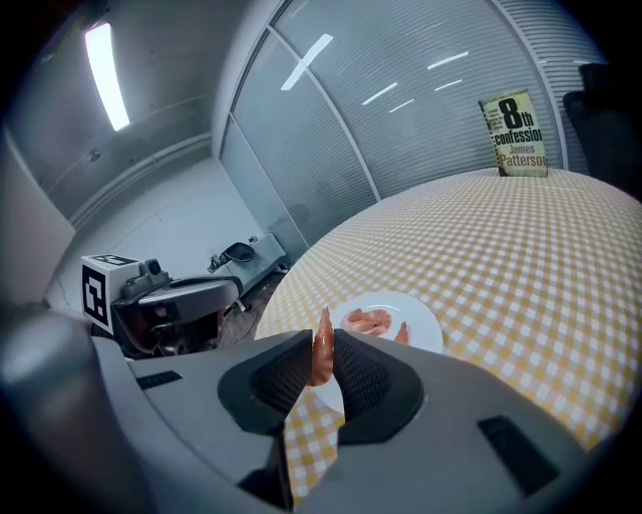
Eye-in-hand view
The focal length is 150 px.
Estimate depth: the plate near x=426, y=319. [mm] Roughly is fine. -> about 135 millimetres
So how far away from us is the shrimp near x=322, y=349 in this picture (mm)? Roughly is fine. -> about 100 millimetres
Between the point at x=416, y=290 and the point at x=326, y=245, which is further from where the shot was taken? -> the point at x=326, y=245
